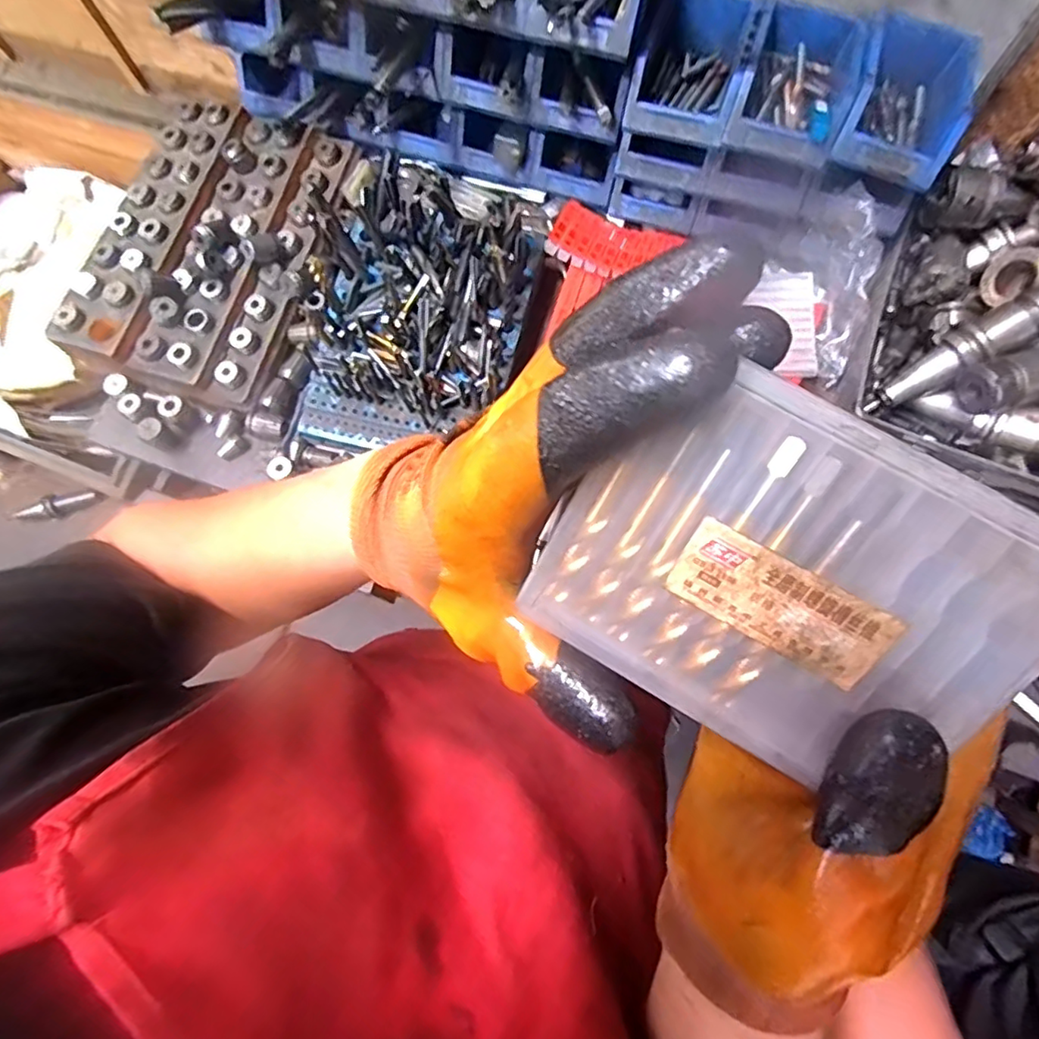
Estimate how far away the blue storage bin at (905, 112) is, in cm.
59.0
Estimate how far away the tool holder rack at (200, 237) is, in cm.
73.1
